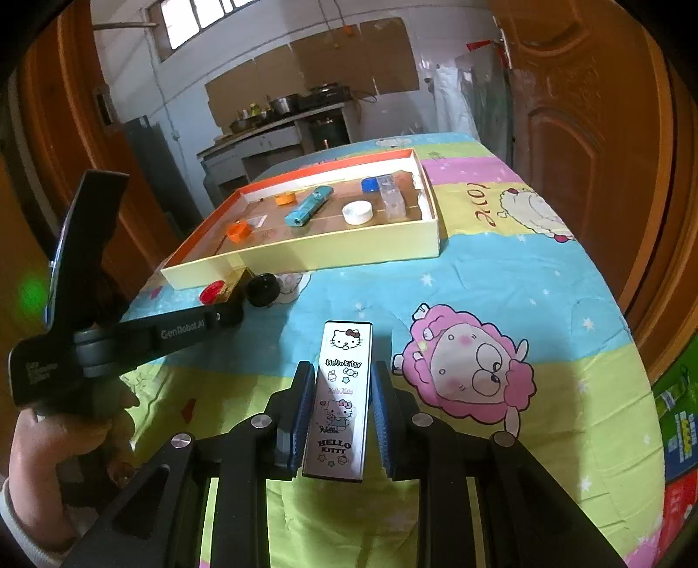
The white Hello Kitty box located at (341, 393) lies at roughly 11.1 cm from the camera.
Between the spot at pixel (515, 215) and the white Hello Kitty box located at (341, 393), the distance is 23.6 cm.
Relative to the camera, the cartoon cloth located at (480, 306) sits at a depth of 15.6 cm.
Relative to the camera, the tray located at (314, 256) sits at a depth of 21.7 cm.
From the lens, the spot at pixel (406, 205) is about 26.8 cm away.
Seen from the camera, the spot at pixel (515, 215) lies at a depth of 21.8 cm.
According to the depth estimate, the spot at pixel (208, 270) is 24.7 cm from the camera.
